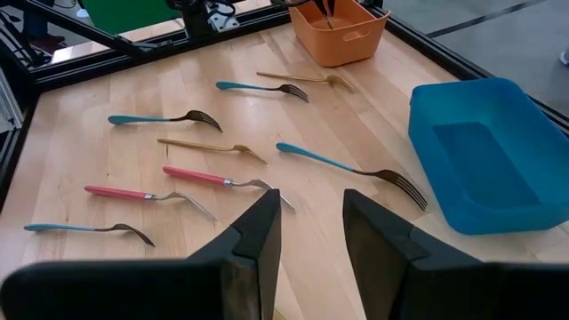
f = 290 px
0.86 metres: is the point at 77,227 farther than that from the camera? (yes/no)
No.
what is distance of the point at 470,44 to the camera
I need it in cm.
210.9 centimetres.
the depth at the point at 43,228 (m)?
0.360 metres.
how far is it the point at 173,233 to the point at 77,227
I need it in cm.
12.5 centimetres.
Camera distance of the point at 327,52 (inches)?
19.9 inches.
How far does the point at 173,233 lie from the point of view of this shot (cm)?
34.4 centimetres.
